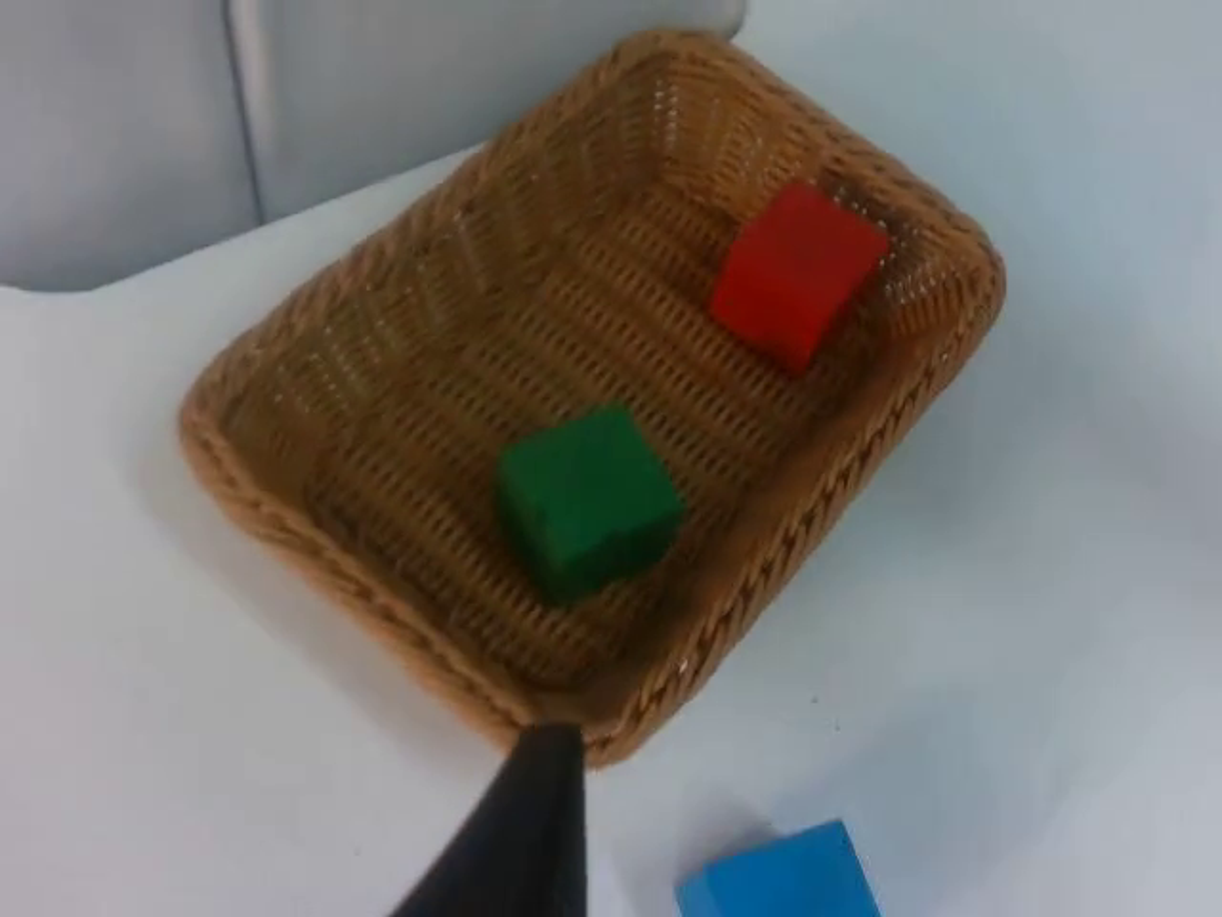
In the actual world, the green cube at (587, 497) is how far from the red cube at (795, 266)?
135 mm.

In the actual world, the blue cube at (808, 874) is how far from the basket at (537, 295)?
258 mm.

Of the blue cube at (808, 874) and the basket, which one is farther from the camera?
The basket.

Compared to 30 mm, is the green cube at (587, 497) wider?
Yes.

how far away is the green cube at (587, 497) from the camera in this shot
403 mm.

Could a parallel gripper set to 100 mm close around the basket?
No.

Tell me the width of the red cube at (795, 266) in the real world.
50 mm.

